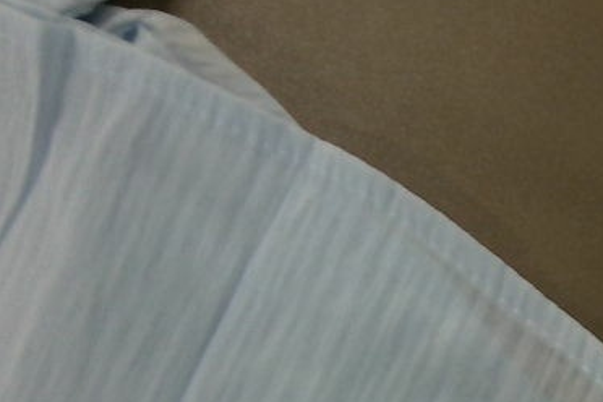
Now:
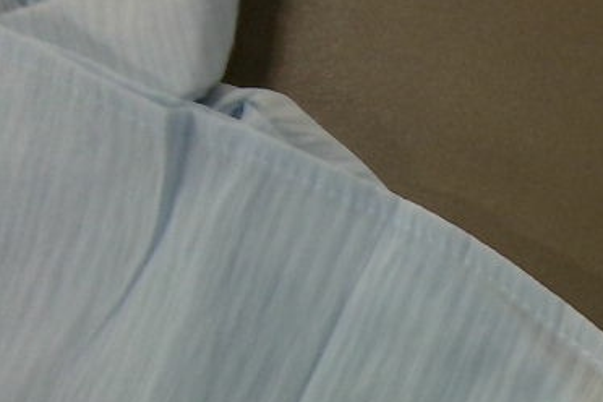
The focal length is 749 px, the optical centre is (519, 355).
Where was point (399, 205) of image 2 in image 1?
[314, 145]
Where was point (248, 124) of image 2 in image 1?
[140, 47]
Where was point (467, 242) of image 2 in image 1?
[392, 190]
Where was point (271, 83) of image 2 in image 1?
[172, 7]
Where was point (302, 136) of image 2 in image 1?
[203, 64]
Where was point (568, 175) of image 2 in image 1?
[511, 112]
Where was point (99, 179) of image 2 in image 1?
out of view
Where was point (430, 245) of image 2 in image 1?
[348, 188]
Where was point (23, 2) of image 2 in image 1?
out of view
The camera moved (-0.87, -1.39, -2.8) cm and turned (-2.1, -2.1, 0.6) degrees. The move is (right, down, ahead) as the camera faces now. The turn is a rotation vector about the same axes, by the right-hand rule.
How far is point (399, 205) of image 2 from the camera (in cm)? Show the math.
Match in image 1: (314, 145)
Lens distortion: small
With the camera's turn undone = (314, 145) rotated by (2.1, 2.1, -0.6) degrees = (339, 119)
Parallax in y = 119 - 205 = -86 px
Pixels from centre = 119 - 355 = -236 px
Depth = (focal length · move down - pixels from centre · move ahead) / parallax = (749 · (-1.39) - (-236) · (-2.8)) / (-86) = (-1041.11 - 660.8) / (-86) = -1701.91 / (-86) = 19.8 cm
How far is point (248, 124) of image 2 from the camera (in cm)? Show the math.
Match in image 1: (140, 47)
Lens distortion: small
With the camera's turn undone = (140, 47) rotated by (2.1, 2.1, -0.6) degrees = (165, 24)
Parallax in y = 24 - 124 = -100 px
Pixels from centre = 24 - 355 = -331 px
Depth = (focal length · move down - pixels from centre · move ahead) / parallax = (749 · (-1.39) - (-331) · (-2.8)) / (-100) = (-1041.11 - 926.8) / (-100) = -1967.91 / (-100) = 19.7 cm
